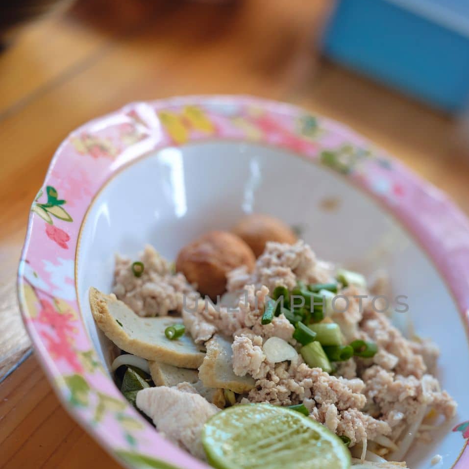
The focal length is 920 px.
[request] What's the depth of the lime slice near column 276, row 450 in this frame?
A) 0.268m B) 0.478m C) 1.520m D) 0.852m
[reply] A
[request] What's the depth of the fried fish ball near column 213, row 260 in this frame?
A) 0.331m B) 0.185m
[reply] A
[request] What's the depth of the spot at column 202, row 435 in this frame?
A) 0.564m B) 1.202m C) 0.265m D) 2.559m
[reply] C
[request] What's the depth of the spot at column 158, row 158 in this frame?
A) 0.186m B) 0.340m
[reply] B
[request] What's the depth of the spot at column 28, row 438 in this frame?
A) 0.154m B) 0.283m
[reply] B
